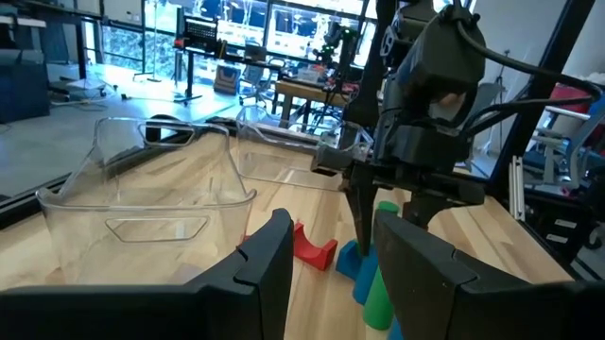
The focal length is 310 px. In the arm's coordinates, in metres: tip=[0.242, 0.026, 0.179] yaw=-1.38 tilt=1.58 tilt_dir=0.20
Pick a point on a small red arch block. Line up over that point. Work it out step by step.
Small red arch block: at (318, 256)
Where the gripper would land: below the picture
Gap right in the picture ≈ 0.029 m
Gap up in the picture ≈ 0.201 m
Picture right, in the arm's axes = (cos(yaw), sin(yaw)) = (cos(-1.38), sin(-1.38)) = (0.190, -0.982)
Picture up, in the arm's axes = (-sin(yaw), cos(yaw)) = (0.982, 0.190)
Move = gap right * picture right + gap up * picture up = 0.029 * (0.190, -0.982) + 0.201 * (0.982, 0.190) = (0.203, 0.010) m
Target = tip + move = (0.242, 0.026) + (0.203, 0.010) = (0.445, 0.036) m
Length of the move = sqrt(0.203^2 + 0.010^2) = 0.203 m
Lined up to begin with (within 0.02 m)? 0.203 >= 0.02, so no
